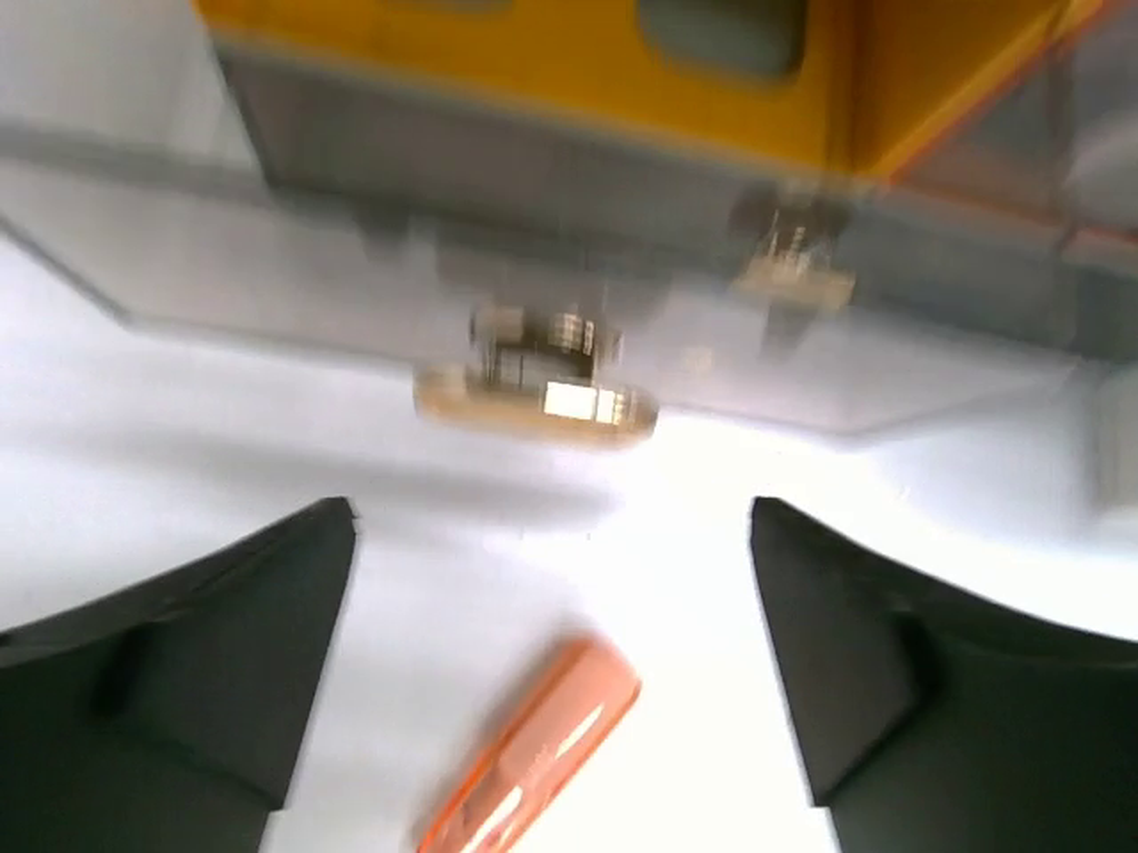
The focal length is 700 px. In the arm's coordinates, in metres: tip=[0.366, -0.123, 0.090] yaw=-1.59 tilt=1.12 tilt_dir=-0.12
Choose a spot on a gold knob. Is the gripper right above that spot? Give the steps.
Gold knob: at (534, 397)
Where the gripper would land: (505, 540)
Gap right in the picture ≈ -0.009 m (measured in the arm's xy plane; from this camera angle, the point appears right of the landing spot)
Gap up in the picture ≈ 0.012 m
Picture right, in the arm's axes = (cos(yaw), sin(yaw)) = (cos(-1.59), sin(-1.59)) = (-0.019, -1.000)
Picture up, in the arm's axes = (-sin(yaw), cos(yaw)) = (1.000, -0.019)
Move = gap right · picture right + gap up · picture up = -0.009 · (-0.019, -1.000) + 0.012 · (1.000, -0.019) = (0.012, 0.009) m
Target = tip + move = (0.366, -0.123) + (0.012, 0.009) = (0.378, -0.114) m
Distance to move = √(0.012² + 0.009²) = 0.015 m
Lined up (within 0.02 m)? 0.015 < 0.02, so yes
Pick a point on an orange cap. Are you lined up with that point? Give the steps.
Orange cap: at (534, 765)
Where the gripper would land: (505, 540)
Gap right in the picture ≈ 0.008 m
Gap up in the picture ≈ -0.068 m
Picture right, in the arm's axes = (cos(yaw), sin(yaw)) = (cos(-1.59), sin(-1.59)) = (-0.019, -1.000)
Picture up, in the arm's axes = (-sin(yaw), cos(yaw)) = (1.000, -0.019)
Move = gap right · picture right + gap up · picture up = 0.008 · (-0.019, -1.000) + (-0.068) · (1.000, -0.019) = (-0.068, -0.007) m
Target = tip + move = (0.366, -0.123) + (-0.068, -0.007) = (0.298, -0.130) m
Distance to move = √((-0.068)² + (-0.007)²) = 0.068 m
Lined up (within 0.02 m)? 0.068 ≥ 0.02, so no
